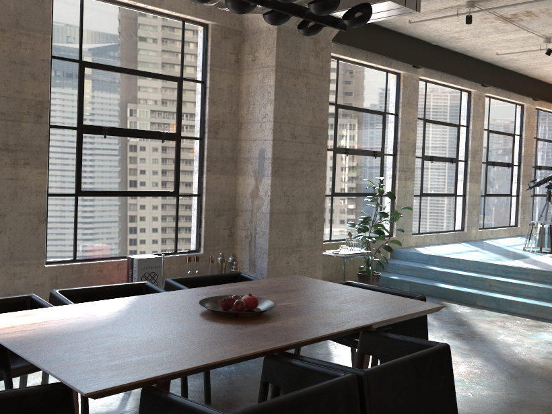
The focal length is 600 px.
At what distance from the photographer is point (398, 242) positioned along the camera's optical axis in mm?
7809

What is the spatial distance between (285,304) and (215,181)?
330 cm

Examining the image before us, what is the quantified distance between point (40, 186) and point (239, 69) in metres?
2.67

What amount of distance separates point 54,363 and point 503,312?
5.99m

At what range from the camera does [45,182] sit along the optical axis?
210 inches

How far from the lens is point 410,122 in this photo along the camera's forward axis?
9.33 metres

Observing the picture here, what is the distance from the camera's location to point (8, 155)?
5.09 m

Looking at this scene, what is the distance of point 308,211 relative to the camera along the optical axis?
22.8 feet

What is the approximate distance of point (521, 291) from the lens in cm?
739

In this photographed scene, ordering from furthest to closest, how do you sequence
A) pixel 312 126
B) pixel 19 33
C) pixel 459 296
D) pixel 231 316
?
pixel 459 296, pixel 312 126, pixel 19 33, pixel 231 316

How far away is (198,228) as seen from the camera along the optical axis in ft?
21.8

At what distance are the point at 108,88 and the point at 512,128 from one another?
897cm

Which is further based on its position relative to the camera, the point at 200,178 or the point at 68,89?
the point at 200,178

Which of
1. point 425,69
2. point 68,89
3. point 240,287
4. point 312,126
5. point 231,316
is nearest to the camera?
point 231,316

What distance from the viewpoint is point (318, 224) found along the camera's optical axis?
710 centimetres

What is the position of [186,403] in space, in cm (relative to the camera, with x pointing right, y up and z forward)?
(-32, -70, 214)

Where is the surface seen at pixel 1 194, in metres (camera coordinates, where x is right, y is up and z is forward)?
(-2.34, 0.11, 5.08)

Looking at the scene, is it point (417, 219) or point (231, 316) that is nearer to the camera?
point (231, 316)

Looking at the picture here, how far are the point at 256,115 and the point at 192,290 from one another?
10.4 ft

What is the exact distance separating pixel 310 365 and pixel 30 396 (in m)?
1.13

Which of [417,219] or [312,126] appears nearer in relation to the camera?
[312,126]

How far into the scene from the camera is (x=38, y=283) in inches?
211

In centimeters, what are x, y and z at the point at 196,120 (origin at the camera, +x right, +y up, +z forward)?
(-87, 96, 654)
